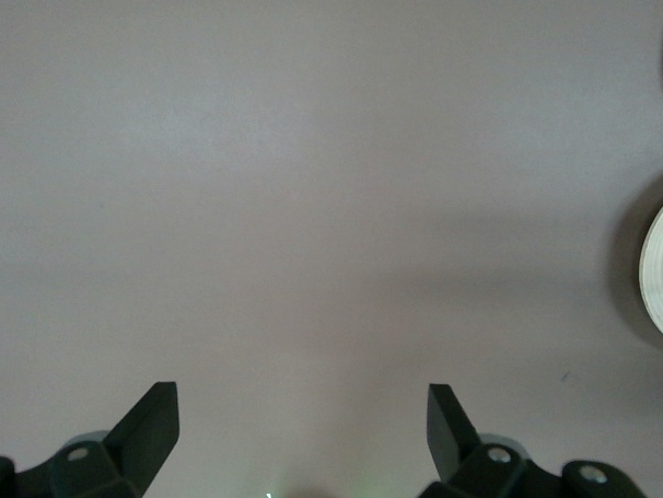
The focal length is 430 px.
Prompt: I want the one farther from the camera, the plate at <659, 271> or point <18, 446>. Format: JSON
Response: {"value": "point <18, 446>"}

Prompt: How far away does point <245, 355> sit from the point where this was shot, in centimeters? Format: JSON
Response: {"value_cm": 66.4}

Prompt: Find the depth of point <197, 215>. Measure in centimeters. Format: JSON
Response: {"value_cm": 62.5}

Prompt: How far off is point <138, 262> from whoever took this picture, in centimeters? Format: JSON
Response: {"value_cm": 64.3}

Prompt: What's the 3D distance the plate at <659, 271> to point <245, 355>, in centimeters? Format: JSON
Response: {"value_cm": 60.9}

